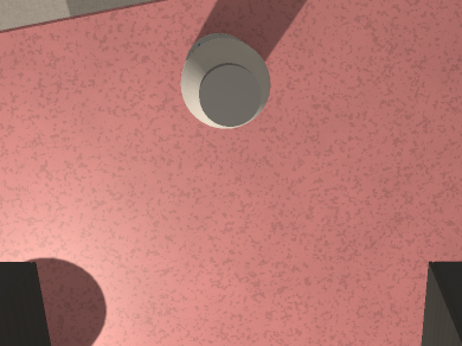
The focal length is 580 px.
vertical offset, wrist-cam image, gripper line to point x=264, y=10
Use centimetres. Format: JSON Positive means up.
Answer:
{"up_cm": 0.3}
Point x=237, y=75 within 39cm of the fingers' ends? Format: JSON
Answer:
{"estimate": true}
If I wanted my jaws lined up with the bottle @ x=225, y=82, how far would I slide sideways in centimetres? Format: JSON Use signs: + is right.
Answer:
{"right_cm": -2.1}
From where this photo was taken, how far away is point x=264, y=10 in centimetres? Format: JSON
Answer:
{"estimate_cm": 42.1}
